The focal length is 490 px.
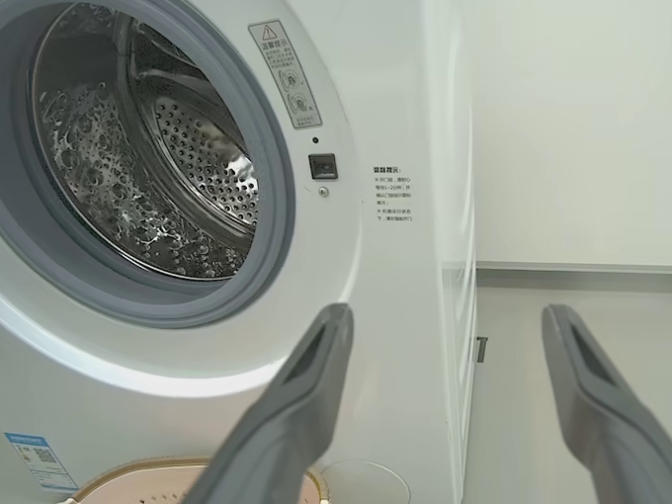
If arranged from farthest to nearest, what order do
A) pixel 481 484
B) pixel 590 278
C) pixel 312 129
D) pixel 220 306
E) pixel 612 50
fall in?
pixel 590 278
pixel 612 50
pixel 481 484
pixel 220 306
pixel 312 129

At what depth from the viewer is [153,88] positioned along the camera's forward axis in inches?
34.31

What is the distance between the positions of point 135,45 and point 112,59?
0.155ft

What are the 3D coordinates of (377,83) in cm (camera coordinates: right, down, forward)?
(3.1, -12.2, 36.8)

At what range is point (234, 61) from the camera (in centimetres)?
41.6

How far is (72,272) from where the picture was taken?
55.3 cm

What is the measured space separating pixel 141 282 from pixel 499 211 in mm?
725

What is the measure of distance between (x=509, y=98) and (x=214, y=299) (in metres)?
0.719

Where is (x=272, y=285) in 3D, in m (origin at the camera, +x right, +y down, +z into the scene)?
(-0.060, 0.033, 0.486)

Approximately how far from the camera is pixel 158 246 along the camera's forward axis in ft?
2.607

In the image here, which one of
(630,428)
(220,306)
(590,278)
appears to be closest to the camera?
(630,428)

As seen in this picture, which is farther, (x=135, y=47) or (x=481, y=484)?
(x=135, y=47)

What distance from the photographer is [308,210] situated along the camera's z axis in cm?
44.4

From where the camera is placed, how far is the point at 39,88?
0.578 meters

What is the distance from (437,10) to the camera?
0.370 meters

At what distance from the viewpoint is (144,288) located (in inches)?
22.42

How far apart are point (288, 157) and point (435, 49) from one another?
14.8 cm

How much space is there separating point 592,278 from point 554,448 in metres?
0.592

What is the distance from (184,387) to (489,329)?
2.105 ft

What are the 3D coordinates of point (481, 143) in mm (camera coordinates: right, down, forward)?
(295, -222, 983)

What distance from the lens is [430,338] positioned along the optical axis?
0.438m

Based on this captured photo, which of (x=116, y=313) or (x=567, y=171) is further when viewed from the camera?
(x=567, y=171)
